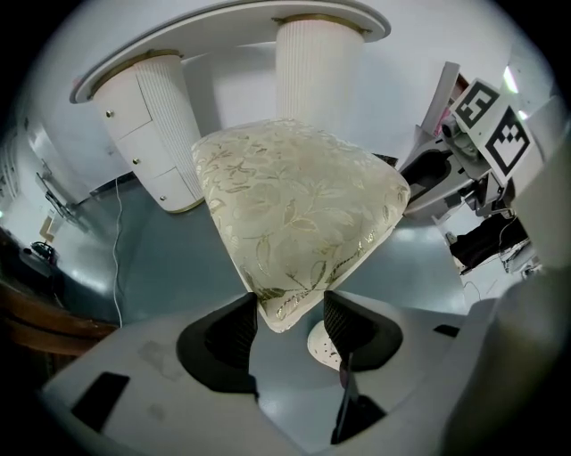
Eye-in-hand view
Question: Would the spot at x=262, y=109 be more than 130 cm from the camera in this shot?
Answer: No

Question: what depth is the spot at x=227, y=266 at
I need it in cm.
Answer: 49.2 cm

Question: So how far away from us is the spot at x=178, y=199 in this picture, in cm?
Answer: 55.5 cm

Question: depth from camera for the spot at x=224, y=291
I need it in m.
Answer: 0.440 m

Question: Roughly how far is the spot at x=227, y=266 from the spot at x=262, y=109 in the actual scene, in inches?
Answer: 35.2 in

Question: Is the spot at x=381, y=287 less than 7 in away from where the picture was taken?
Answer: No

